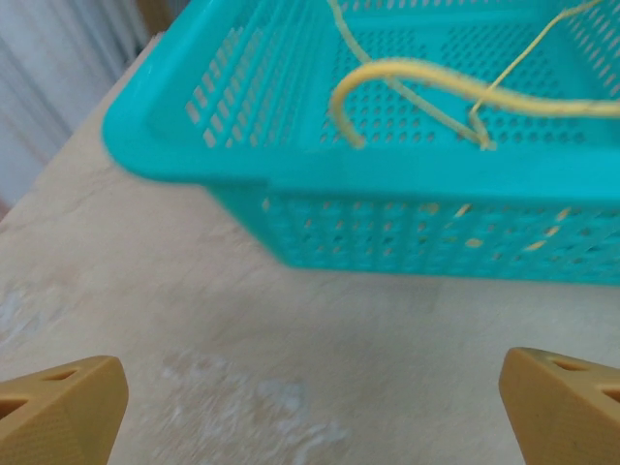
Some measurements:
Q1. How far must I translate sideways so my jaws align with the teal basket at (223, 110)? Report lengths in centimeters.
A1. left 4

Q2. How much reach is still needed along the approach axis to get level with the teal basket at (223, 110)? Report lengths in centimeters.
A2. 11

